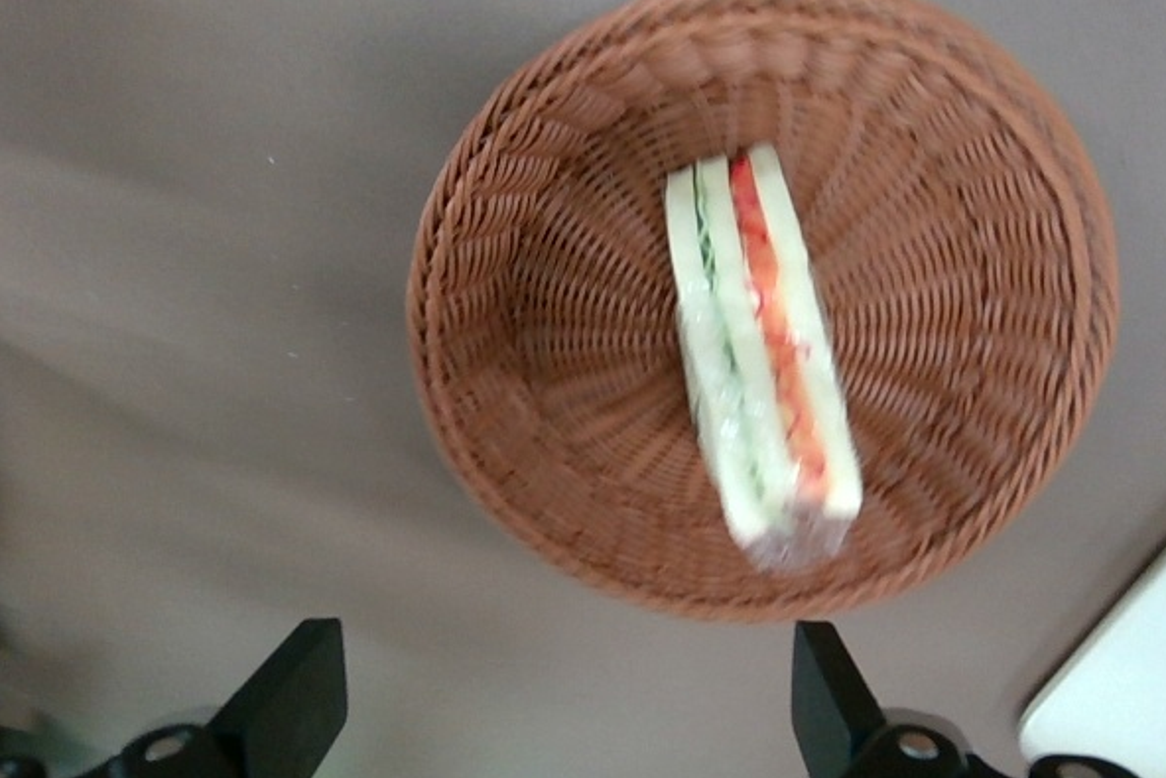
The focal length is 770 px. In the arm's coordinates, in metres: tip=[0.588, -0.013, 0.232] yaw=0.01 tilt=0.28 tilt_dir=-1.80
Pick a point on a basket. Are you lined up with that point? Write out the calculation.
Basket: pixel (956, 227)
Spot straight below the gripper: (632, 302)
Error right in the picture ≈ 0.142 m
Error up in the picture ≈ 0.037 m
Picture right, in the arm's axes = (cos(yaw), sin(yaw)) = (cos(0.01), sin(0.01)) = (1.000, 0.010)
Picture up, in the arm's axes = (-sin(yaw), cos(yaw)) = (-0.010, 1.000)
Move = error right * picture right + error up * picture up = 0.142 * (1.000, 0.010) + 0.037 * (-0.010, 1.000) = (0.142, 0.038) m
Target = tip + move = (0.588, -0.013) + (0.142, 0.038) = (0.730, 0.025) m
Distance to move = sqrt(0.142^2 + 0.038^2) = 0.147 m
Lined up (within 0.02 m)? 0.147 >= 0.02, so no
